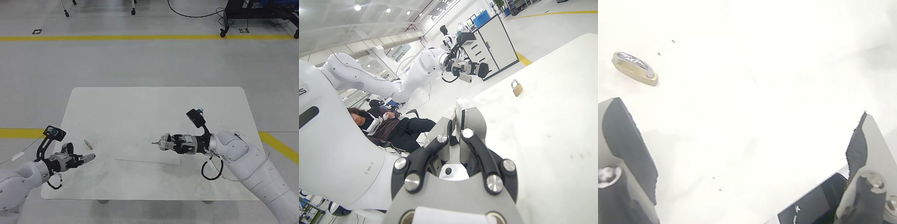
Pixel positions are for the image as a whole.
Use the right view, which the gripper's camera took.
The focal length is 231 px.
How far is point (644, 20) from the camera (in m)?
0.269
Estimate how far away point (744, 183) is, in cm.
29.4
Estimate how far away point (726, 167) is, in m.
0.287
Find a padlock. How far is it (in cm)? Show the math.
Pixel: (635, 69)
Endpoints: (612, 57), (658, 80)
Size in the image = √((658 − 612)² + (80 − 57)²) = 51 px
Actual size ≈ 5.1 cm
Depth = focal length × actual size ÷ size in the image = 231 × 5.1 ÷ 51 = 23.1 cm
